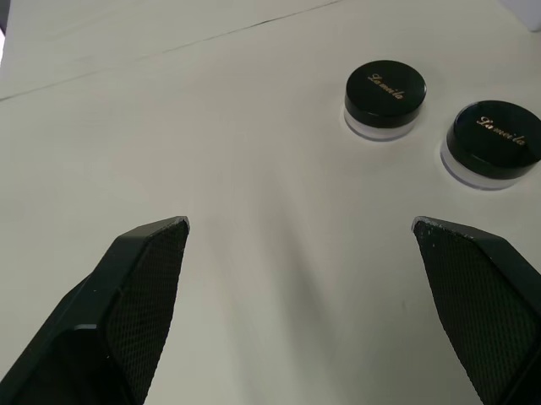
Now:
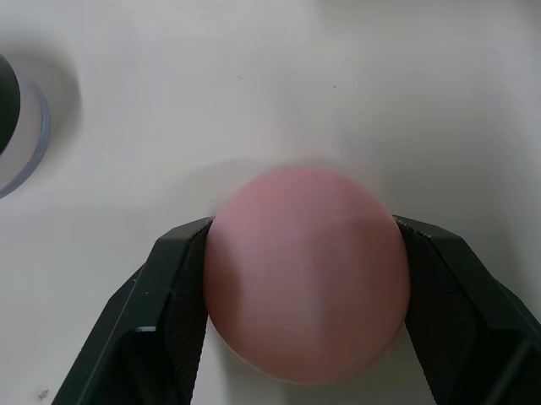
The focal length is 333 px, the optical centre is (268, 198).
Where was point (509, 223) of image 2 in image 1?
out of view
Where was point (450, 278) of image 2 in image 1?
on the gripper
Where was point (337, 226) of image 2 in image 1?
out of view
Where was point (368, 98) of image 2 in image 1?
out of view
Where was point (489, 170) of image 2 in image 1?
out of view
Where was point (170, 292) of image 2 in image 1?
on the gripper
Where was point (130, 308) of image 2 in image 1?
on the gripper
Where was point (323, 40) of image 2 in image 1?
out of view
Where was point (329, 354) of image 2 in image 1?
out of view
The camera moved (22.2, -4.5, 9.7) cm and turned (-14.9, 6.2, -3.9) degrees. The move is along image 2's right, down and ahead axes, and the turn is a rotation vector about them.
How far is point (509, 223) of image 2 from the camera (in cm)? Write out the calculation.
Same point in image 1: out of view, so can't triangulate
Estimated depth ≈ 10.2 cm
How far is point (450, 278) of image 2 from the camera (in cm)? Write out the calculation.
Same point in image 1: it moves with the camera, so can't triangulate
Estimated depth ≈ 6.5 cm
